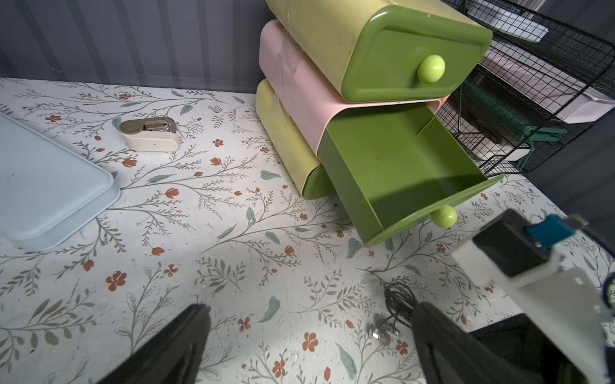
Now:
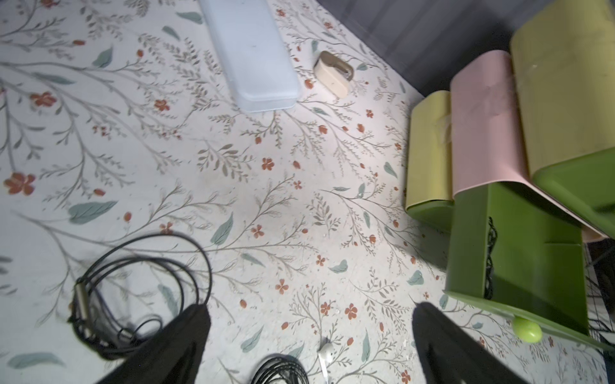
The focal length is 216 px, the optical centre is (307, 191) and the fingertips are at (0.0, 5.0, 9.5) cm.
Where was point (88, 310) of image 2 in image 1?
out of view
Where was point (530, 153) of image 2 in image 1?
[330, 80]
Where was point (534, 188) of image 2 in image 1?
[355, 105]
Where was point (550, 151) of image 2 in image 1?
[335, 68]
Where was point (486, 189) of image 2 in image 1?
[328, 135]
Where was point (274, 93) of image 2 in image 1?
[70, 205]
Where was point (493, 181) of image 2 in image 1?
[326, 124]
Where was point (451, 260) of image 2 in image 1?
[350, 215]
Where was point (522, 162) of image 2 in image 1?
[333, 91]
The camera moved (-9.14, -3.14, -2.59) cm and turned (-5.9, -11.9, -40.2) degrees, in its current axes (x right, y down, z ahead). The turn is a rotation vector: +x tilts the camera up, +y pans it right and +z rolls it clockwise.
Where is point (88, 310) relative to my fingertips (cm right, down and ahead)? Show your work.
In image 1: out of view, so can't triangulate
Estimated depth ≈ 16.2 cm
Right of the camera ≈ -16.5 cm
Down from the camera ≈ 8.4 cm
From the fingertips = (right, down, depth) − fingertips = (-16.5, 8.4, 16.2) − (0.0, 5.0, 9.5) = (-16.5, 3.4, 6.7) cm
Would the fingertips close on that exact spot? no
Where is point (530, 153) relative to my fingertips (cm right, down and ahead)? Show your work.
In image 1: (330, 80)
Lens distortion: small, but non-square pixels can throw off triangulation
Estimated depth ≈ 21.0 cm
Right of the camera ≈ 21.8 cm
Down from the camera ≈ -3.5 cm
From the fingertips = (right, down, depth) − fingertips = (21.8, -3.5, 21.0) − (0.0, 5.0, 9.5) = (21.8, -8.5, 11.5) cm
Would the fingertips close on that exact spot? no
